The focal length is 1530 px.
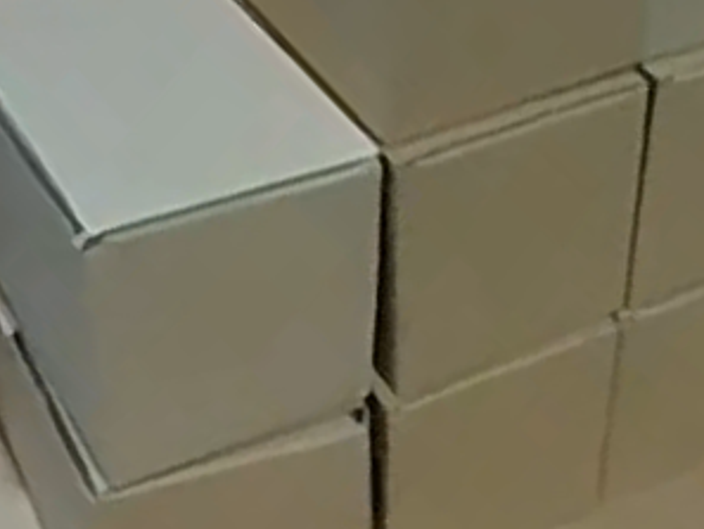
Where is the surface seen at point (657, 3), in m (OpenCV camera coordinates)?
(0.094, -0.080, 0.465)

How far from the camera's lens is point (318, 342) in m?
0.508

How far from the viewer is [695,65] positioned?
0.489m

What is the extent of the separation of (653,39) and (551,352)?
0.394ft

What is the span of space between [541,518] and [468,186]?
0.545 feet

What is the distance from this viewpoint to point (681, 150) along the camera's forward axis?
507mm

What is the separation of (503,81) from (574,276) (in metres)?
0.091

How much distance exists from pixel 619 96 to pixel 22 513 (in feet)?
0.904

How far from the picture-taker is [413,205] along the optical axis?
45.8 centimetres

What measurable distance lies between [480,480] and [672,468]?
90mm

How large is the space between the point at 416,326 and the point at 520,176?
0.059 m

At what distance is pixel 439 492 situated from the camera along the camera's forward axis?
21.52 inches

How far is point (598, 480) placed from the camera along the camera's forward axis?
1.910 feet

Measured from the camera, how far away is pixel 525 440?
0.552 m

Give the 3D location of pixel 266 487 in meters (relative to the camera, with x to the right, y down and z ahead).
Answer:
(-0.031, 0.082, 0.567)

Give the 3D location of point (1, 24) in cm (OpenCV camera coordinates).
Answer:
(-11.8, -8.0, 51.3)

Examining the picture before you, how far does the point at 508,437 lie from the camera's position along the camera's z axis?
547 millimetres

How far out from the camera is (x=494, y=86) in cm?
45.3
